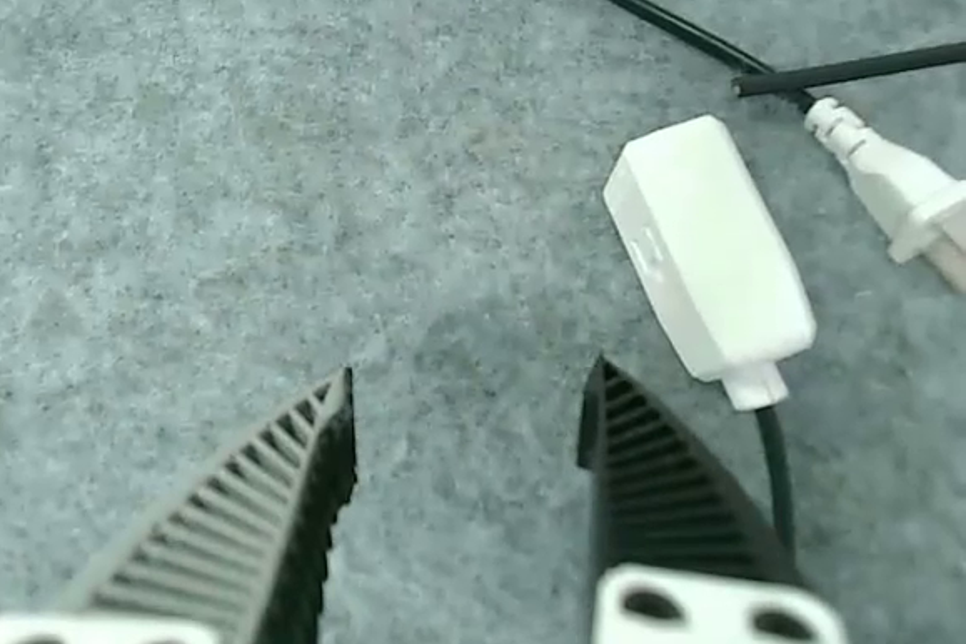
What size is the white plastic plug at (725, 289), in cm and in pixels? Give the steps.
Physical size ≈ 5.7 cm
Opposite edges: (648, 135), (780, 399)
Size in the image = √((780 − 648)² + (399 − 135)²) = 295 px
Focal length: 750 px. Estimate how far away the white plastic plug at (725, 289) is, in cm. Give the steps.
Depth = focal length × physical size ÷ size in the image = 750 × 5.7 ÷ 295 = 14.5 cm
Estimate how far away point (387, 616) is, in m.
0.154
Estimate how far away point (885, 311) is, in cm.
16.5
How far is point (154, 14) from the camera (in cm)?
20.3
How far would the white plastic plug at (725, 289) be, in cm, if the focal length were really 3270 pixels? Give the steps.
Depth = focal length × physical size ÷ size in the image = 3270 × 5.7 ÷ 295 = 63.2 cm
